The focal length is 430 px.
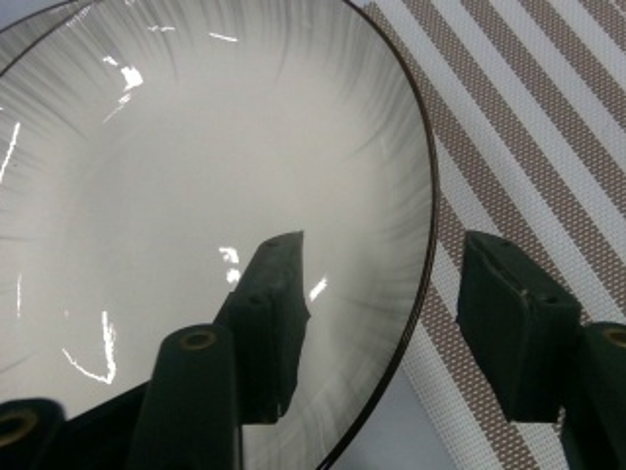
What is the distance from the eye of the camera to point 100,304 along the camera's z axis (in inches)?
6.91

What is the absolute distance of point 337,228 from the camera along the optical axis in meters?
0.17

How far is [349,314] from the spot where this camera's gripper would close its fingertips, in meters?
0.05

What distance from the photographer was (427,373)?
157 millimetres

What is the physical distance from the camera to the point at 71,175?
0.614ft

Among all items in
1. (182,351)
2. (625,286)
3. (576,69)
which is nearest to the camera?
(182,351)

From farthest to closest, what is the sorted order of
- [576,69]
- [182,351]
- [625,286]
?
1. [576,69]
2. [625,286]
3. [182,351]

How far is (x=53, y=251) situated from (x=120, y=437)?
141mm

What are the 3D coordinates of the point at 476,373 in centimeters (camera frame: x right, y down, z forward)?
(6.1, 5.2, 15.4)

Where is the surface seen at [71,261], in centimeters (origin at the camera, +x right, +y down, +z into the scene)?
(-9.8, 1.1, 18.0)

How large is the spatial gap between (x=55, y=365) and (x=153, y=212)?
2.70 inches

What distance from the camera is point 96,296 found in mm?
176

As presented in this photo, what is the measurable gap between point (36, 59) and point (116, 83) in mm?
30

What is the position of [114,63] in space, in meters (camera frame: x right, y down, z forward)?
(-0.082, -0.071, 0.183)

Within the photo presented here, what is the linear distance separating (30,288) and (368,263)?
13.7 cm

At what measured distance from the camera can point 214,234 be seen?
0.570 ft

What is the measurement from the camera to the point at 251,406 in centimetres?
7.7

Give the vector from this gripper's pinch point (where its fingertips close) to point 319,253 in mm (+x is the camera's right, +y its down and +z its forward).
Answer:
(-14, -1, 58)

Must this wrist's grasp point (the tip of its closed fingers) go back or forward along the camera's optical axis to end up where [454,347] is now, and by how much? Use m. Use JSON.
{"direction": "forward", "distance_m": 0.046}

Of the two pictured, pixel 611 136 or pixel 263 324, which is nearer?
pixel 263 324

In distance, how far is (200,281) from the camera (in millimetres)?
170

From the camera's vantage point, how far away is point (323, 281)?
16.7cm

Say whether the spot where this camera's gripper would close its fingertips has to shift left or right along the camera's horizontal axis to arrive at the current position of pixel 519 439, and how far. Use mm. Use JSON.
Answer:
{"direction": "right", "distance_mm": 57}

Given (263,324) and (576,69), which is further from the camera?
(576,69)

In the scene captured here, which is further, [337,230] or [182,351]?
[337,230]

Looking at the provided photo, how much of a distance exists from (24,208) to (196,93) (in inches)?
3.38

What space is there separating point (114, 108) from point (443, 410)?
0.18 m
